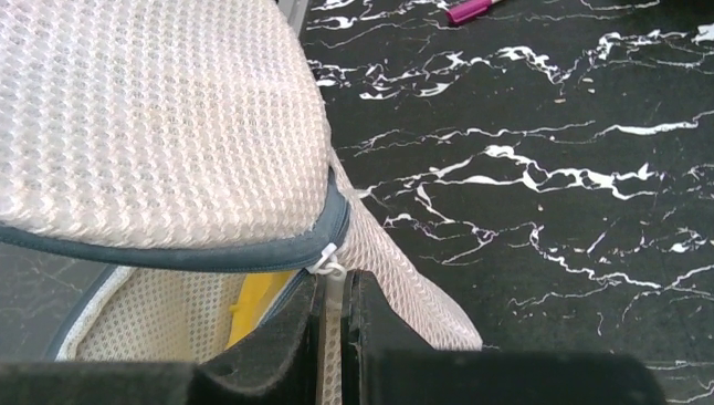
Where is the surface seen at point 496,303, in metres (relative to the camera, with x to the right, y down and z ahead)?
(0.085, 0.062, 0.287)

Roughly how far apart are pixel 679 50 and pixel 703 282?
0.191 metres

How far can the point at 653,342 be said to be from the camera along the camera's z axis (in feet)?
0.820

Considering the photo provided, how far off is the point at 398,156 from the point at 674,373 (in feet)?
0.746

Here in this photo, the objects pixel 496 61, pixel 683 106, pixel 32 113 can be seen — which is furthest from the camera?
pixel 496 61

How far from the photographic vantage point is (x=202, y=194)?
0.107m

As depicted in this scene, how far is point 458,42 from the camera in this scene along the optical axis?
17.01 inches

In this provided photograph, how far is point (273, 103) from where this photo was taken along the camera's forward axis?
0.133 metres

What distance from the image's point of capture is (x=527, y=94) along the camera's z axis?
0.374 m

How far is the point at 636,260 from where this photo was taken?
278 millimetres

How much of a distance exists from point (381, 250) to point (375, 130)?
260 mm

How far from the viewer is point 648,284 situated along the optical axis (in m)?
0.268

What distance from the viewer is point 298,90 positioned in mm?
142

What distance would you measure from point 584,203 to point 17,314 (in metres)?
0.455

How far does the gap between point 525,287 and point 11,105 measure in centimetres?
26.8

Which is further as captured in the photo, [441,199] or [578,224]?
[441,199]

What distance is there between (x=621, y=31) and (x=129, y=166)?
406 millimetres

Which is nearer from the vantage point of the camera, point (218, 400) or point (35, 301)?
point (218, 400)

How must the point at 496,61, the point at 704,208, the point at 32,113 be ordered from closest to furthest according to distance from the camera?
the point at 32,113 → the point at 704,208 → the point at 496,61

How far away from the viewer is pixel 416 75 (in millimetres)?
423

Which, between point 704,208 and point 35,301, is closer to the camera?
point 704,208

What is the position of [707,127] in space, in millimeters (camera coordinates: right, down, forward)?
(233, -50, 313)

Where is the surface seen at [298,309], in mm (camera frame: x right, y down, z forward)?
(-13, 23, 104)
